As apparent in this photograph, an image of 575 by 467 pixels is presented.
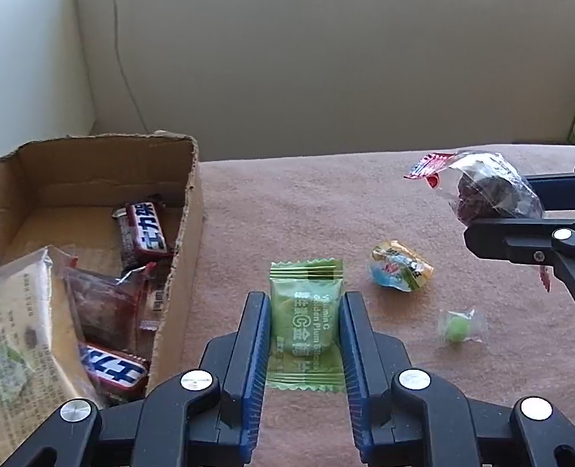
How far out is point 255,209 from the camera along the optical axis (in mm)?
307

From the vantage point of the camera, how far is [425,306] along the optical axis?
0.792 feet

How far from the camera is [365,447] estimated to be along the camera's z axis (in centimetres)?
6.7

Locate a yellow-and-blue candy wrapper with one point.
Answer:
(401,268)

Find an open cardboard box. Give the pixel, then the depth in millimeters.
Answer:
(187, 218), 213 millimeters

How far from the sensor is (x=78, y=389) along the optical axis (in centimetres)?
14.4

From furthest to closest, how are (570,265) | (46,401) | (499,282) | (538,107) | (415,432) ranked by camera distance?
(538,107), (499,282), (46,401), (570,265), (415,432)

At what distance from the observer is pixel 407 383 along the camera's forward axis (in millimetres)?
76

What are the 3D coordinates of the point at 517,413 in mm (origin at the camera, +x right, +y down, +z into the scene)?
(43, 36, 63)

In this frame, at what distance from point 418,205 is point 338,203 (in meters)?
0.067

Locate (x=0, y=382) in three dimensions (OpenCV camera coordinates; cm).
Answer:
(-12.7, 6.9, 13.6)

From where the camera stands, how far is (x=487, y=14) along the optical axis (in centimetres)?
64.9

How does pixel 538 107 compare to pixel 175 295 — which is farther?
pixel 538 107

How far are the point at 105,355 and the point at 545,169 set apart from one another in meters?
0.414

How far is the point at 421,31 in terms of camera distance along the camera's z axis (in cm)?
66.2

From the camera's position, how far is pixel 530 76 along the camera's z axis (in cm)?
75.8

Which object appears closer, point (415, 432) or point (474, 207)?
point (415, 432)

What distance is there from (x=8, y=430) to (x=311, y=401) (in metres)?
0.149

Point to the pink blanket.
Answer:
(313, 211)

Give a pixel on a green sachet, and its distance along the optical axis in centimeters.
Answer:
(305, 332), 11.8 centimeters

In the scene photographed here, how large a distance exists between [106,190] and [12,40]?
10.79 inches
